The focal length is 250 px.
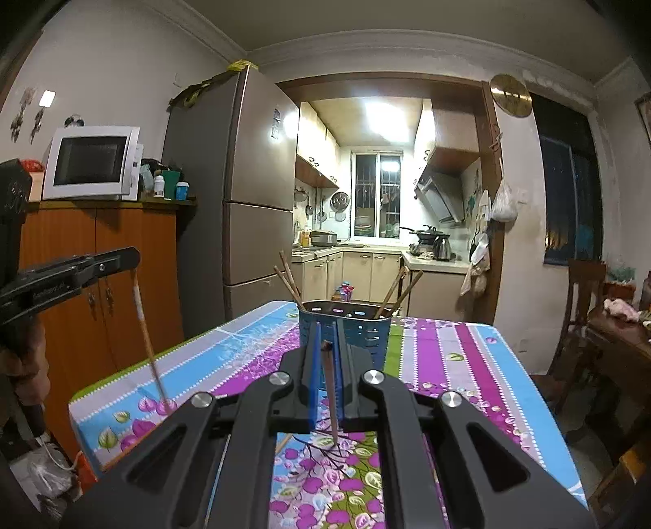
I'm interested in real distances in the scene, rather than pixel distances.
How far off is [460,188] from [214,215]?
7.187ft

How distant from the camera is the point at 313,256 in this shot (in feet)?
7.107

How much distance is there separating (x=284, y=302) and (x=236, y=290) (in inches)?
10.80

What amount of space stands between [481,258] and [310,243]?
7.436 ft

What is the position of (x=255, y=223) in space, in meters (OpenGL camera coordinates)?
(-0.337, 0.219, -1.135)

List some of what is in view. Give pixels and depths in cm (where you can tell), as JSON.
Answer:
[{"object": "orange cabinet", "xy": [102, 285]}, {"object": "table", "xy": [468, 366], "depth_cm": 44.9}, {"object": "blue perforated utensil holder", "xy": [346, 326]}, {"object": "microwave", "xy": [92, 163]}, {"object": "fridge", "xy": [244, 204], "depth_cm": 103.9}]

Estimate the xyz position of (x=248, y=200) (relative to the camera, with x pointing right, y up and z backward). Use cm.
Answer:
(-35.6, 31.4, -106.1)

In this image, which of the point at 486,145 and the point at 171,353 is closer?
the point at 171,353

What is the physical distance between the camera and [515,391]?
0.332 m

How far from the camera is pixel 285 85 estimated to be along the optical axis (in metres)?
1.485

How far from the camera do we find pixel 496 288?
52.12 inches

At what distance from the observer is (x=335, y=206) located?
145.27 inches

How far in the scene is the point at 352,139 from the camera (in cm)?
324.0

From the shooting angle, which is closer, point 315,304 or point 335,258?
point 315,304

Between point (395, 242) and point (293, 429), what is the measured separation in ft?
12.125

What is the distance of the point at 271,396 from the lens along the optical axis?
7.0 centimetres

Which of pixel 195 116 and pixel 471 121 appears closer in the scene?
pixel 195 116

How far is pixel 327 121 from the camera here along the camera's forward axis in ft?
8.671
